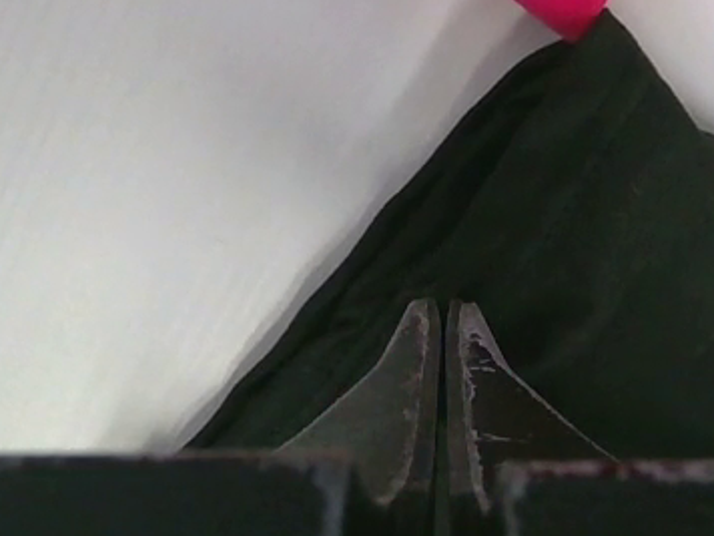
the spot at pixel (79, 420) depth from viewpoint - 20.7 cm
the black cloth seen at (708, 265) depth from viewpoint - 18.0 cm
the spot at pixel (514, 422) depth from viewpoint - 8.9 cm
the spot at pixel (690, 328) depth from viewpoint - 18.4 cm
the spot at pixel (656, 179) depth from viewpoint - 17.3 cm
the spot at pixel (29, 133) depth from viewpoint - 19.0 cm
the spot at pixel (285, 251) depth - 19.1 cm
